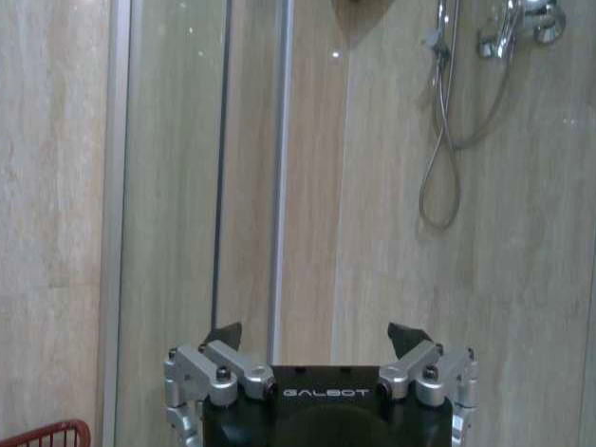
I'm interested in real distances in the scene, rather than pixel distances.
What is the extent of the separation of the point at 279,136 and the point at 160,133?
28.3 centimetres

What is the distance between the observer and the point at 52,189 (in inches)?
24.51

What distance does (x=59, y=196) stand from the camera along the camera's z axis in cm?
63.3

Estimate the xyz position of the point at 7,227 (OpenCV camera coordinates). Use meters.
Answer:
(-0.542, 0.006, 0.579)

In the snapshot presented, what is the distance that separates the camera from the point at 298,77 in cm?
108.7

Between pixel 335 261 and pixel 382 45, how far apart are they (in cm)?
68.0

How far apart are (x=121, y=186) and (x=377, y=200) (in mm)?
877

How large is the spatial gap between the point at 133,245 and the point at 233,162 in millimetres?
324

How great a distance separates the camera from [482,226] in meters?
0.952

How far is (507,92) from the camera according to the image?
913 mm

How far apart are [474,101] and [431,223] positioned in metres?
0.318

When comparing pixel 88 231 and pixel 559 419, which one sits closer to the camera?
pixel 88 231

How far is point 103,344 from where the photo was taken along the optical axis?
0.683 metres

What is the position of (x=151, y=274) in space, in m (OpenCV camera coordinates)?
(-0.271, 0.071, 0.573)

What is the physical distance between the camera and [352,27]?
1315 mm

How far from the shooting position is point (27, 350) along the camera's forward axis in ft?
2.010

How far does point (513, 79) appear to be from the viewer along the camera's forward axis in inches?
35.58

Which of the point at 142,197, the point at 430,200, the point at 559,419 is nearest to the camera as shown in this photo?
the point at 142,197

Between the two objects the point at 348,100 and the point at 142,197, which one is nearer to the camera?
the point at 142,197

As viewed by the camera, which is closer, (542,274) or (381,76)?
(542,274)

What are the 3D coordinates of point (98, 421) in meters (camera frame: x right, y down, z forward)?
(-0.445, 0.332, 0.684)

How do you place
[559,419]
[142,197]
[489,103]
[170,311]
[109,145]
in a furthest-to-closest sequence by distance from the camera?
1. [489,103]
2. [559,419]
3. [109,145]
4. [142,197]
5. [170,311]

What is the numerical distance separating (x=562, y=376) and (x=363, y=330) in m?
0.610
